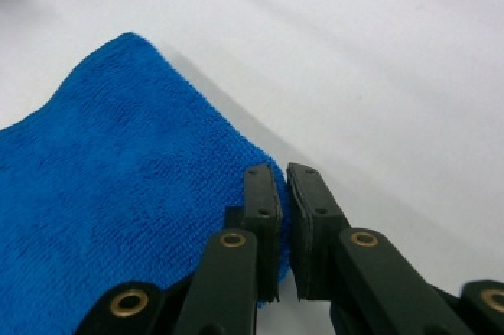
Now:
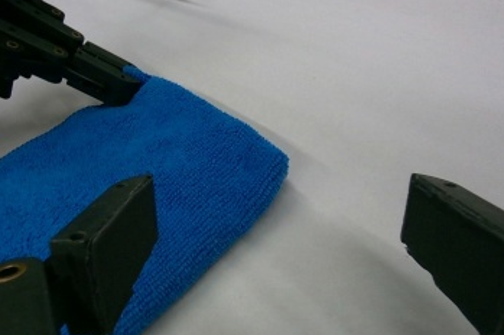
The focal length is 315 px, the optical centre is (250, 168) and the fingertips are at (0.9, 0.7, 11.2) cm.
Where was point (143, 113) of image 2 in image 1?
[140, 110]
